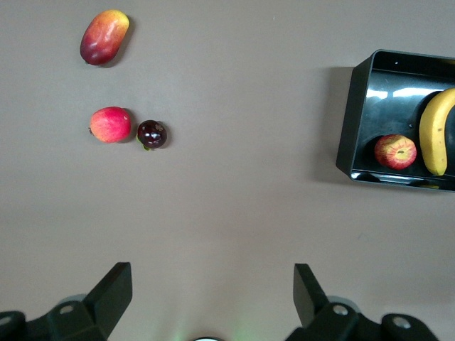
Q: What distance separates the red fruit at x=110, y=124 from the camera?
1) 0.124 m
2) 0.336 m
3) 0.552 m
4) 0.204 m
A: 3) 0.552 m
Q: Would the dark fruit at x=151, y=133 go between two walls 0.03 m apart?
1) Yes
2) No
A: 2) No
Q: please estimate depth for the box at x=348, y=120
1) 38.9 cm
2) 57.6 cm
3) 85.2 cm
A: 2) 57.6 cm
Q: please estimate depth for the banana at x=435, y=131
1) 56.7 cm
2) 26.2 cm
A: 1) 56.7 cm
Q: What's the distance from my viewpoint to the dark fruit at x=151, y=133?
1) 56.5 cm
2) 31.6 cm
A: 1) 56.5 cm
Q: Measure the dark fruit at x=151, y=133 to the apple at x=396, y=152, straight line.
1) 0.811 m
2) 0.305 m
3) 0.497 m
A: 3) 0.497 m
